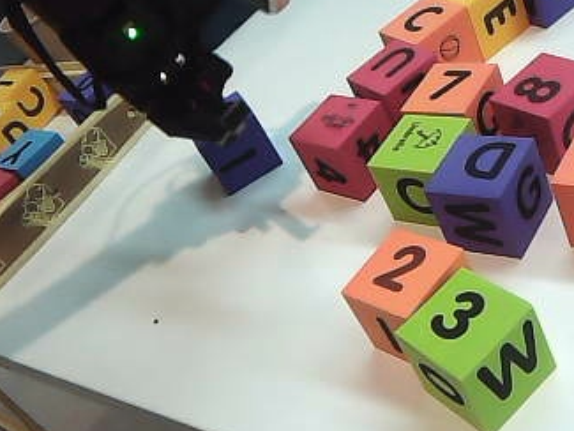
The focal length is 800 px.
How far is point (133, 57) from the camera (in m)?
0.46
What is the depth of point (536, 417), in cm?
39.2
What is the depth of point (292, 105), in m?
0.70
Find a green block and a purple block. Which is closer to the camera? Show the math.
Green block: pixel (477, 350), depth ≈ 36.9 cm
Purple block: pixel (490, 191), depth ≈ 44.2 cm
Comparison: 36.9 < 44.2
Closer: green block
